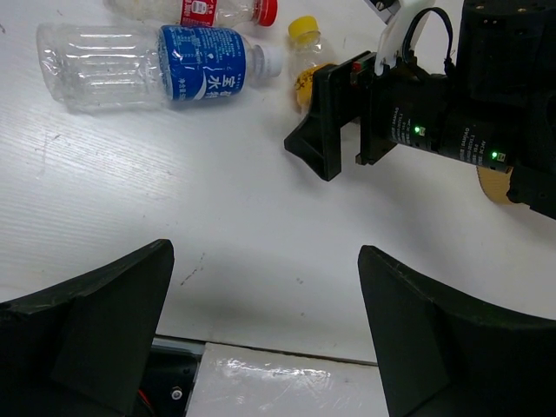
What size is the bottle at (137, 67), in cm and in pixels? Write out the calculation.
Physical size ≈ 22.0 cm
Endpoints: (42, 67), (281, 67)
Apparent size = 281 − 42 = 239 px
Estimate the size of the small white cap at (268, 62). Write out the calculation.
Physical size ≈ 2.8 cm
Endpoints: (268, 47), (268, 77)
Apparent size = 77 − 47 = 30 px
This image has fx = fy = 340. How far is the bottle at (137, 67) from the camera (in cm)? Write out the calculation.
Distance = focal length × physical size / apparent size = 340 × 22.0 / 239 = 31.3 cm
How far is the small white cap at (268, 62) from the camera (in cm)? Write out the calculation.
Distance = focal length × physical size / apparent size = 340 × 2.8 / 30 = 31.7 cm
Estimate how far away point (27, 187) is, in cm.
30.2
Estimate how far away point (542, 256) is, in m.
0.56
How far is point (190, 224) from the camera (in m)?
0.35
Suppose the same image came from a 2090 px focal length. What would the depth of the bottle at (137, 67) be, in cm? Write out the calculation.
Distance = focal length × physical size / apparent size = 2090 × 22.0 / 239 = 192.4 cm
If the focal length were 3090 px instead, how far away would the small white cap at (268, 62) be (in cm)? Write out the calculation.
Distance = focal length × physical size / apparent size = 3090 × 2.8 / 30 = 288.4 cm
